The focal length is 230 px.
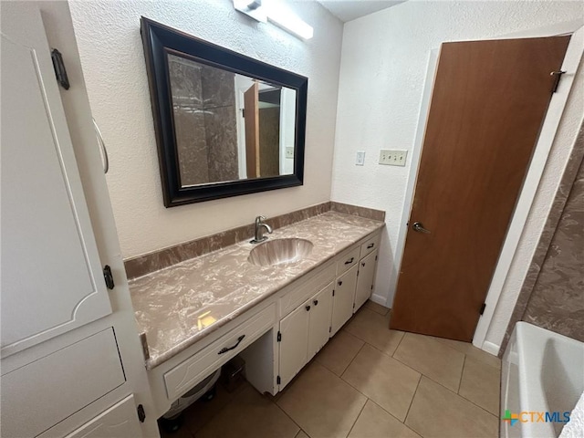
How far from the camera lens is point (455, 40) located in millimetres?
1385

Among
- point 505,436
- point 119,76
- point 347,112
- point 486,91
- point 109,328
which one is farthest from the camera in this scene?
point 347,112

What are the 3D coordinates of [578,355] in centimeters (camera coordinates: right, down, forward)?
(146, 70, 120)

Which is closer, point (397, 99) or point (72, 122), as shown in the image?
point (72, 122)

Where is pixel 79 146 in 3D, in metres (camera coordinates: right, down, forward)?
(-0.42, -0.14, 0.47)

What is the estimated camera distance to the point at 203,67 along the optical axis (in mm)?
1111

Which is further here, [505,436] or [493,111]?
[493,111]

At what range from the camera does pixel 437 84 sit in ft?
4.47

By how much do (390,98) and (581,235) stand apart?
1361 millimetres

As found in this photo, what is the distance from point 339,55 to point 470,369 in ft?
8.03

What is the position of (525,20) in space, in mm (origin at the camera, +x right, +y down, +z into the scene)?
(1258, -1071, 1266)

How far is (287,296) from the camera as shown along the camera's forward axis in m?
1.13

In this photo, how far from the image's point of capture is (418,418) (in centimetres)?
125

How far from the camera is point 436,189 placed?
4.95 ft

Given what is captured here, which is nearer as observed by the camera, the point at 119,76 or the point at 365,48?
the point at 119,76

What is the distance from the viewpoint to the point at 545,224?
131 cm

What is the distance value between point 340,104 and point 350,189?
2.36 feet

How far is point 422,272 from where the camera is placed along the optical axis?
169cm

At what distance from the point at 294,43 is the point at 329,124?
2.13 feet

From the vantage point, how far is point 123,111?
939mm

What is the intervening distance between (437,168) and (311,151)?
88cm

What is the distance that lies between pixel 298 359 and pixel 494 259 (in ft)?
4.55

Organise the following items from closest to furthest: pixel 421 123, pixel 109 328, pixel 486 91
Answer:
1. pixel 109 328
2. pixel 486 91
3. pixel 421 123
